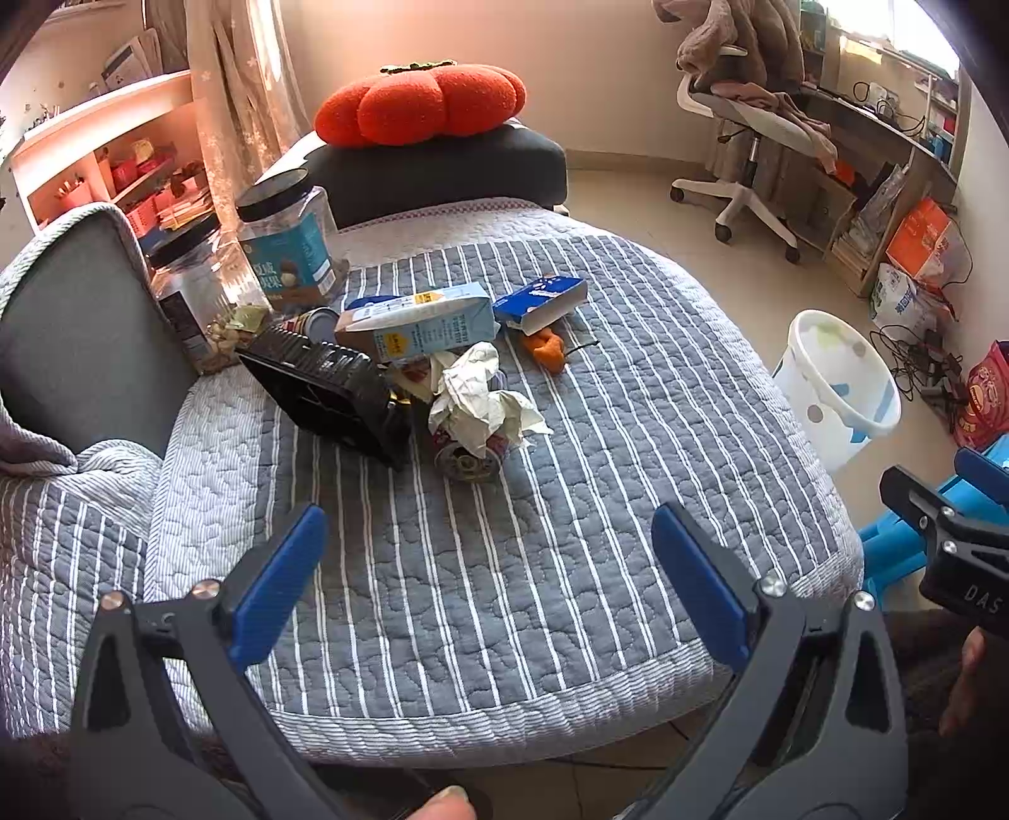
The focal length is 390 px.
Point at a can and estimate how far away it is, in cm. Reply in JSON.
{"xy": [453, 459], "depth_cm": 27.5}
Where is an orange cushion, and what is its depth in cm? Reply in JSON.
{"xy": [457, 101], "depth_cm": 43.9}
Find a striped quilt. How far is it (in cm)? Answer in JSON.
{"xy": [509, 619], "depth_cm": 22.2}
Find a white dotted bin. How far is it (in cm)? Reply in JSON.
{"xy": [818, 388], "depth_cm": 28.7}
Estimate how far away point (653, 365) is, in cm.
35.8
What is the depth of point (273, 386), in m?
0.25
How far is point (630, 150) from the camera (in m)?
1.43
